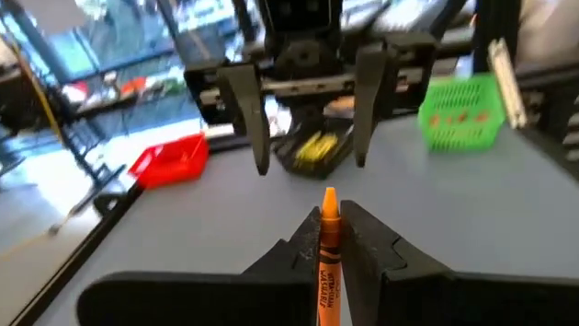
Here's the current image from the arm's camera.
From the lens, point (381, 141) is about 22.0 inches away.
Point (77, 154) appears at a camera distance of 101.9 inches.
As for point (223, 302) and point (96, 182), the farther away is point (96, 182).
The picture puts point (153, 43) at a depth of 121.8 inches.
The distance between the camera and point (457, 146) comes out to 18.5 inches.
The distance from the camera to point (65, 284) is 18.2 inches.
The distance separating point (223, 302) and point (96, 182) is roughly 131.4 inches.
